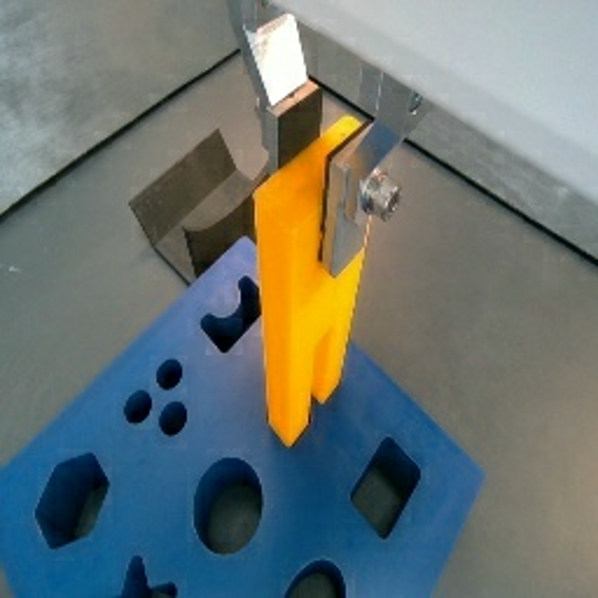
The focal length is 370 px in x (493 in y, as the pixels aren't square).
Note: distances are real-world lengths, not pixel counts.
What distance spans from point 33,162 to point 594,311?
1.970 ft

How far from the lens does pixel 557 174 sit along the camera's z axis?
0.210 feet

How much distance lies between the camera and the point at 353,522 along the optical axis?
0.720 ft

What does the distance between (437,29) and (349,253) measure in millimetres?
74

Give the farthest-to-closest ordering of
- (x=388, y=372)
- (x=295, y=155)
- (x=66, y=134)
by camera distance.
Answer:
(x=66, y=134) → (x=388, y=372) → (x=295, y=155)

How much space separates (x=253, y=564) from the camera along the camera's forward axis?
0.688 ft

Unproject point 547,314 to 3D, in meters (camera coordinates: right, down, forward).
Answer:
(0.244, 0.009, 0.346)

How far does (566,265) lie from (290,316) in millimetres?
362

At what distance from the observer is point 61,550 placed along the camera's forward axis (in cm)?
21.2

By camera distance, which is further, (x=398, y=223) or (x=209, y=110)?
(x=209, y=110)

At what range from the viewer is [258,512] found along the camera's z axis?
0.266m

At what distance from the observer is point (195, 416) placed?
0.249 metres

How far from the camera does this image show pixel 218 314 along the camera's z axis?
0.286 m

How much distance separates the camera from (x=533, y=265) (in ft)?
1.222

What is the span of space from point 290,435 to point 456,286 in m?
0.224

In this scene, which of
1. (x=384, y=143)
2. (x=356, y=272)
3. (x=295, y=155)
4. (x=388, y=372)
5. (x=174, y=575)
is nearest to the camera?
(x=384, y=143)

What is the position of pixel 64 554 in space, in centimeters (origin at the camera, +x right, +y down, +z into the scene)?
(-13.3, 11.1, 21.1)

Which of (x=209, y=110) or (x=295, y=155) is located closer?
(x=295, y=155)

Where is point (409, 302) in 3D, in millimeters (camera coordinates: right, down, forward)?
(113, 1, 352)

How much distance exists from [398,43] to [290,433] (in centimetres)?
18.2

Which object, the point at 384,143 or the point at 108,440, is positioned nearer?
the point at 384,143

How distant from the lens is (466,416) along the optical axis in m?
0.301

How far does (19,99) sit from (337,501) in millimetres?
452
